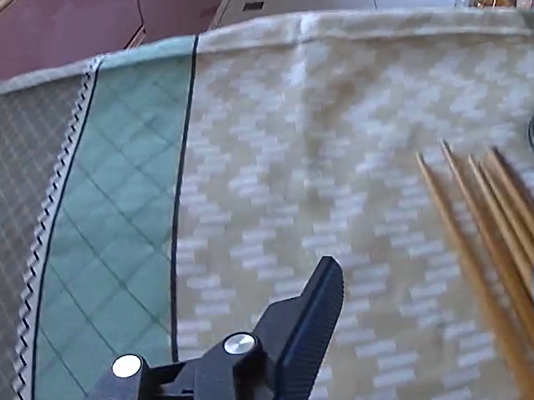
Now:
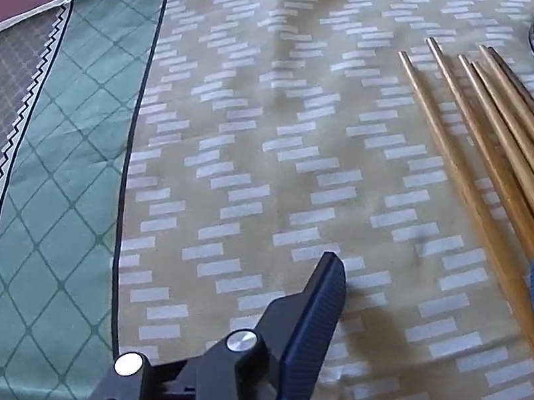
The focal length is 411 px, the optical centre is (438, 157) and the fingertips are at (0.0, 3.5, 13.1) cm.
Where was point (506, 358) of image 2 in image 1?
out of view
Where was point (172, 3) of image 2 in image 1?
[199, 87]
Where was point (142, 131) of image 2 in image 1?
[186, 220]
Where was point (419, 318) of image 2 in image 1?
[441, 389]
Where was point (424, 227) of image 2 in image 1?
[444, 315]
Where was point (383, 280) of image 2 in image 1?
[411, 359]
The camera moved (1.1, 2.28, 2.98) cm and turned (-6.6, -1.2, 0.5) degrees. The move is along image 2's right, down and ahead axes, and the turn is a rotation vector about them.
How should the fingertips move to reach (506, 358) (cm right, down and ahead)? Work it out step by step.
Same point in image 1: out of view, so can't triangulate
Estimated depth ≈ 11.4 cm
Right of the camera ≈ 2.1 cm
Down from the camera ≈ 6.2 cm
From the fingertips = (right, down, depth) − fingertips = (2.1, 6.2, 11.4) − (0.0, 3.5, 13.1) = (2.1, 2.7, -1.7) cm
Between the fingers? no
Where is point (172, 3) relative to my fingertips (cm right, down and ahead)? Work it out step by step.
Same point in image 1: (199, 87)
Lens distortion: too large to triangulate
Estimated depth ≈ 19.8 cm
Right of the camera ≈ -16.1 cm
Down from the camera ≈ -9.3 cm
From the fingertips = (right, down, depth) − fingertips = (-16.1, -9.3, 19.8) − (0.0, 3.5, 13.1) = (-16.1, -12.8, 6.7) cm
Between the fingers? no
